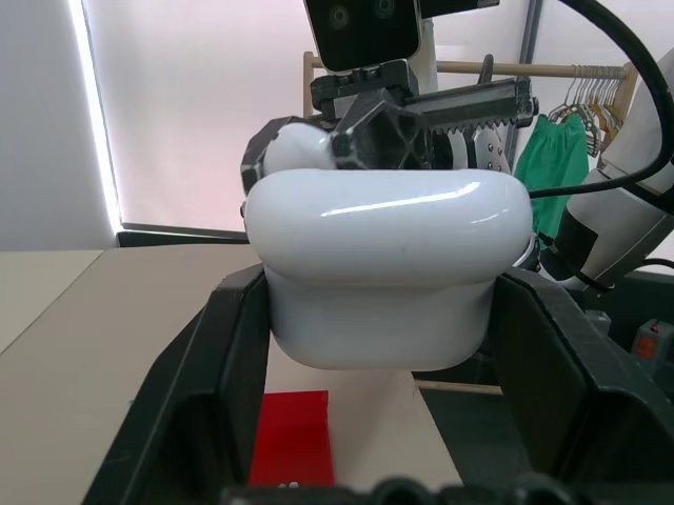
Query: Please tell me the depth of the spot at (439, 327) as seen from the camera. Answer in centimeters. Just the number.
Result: 9.0
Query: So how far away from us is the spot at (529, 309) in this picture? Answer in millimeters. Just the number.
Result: 76
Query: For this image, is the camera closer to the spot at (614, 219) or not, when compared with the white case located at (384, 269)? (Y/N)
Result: N
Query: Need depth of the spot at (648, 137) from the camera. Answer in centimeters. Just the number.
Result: 26.5
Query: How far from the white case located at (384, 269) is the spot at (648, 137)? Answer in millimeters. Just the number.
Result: 282
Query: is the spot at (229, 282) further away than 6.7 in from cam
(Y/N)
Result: N
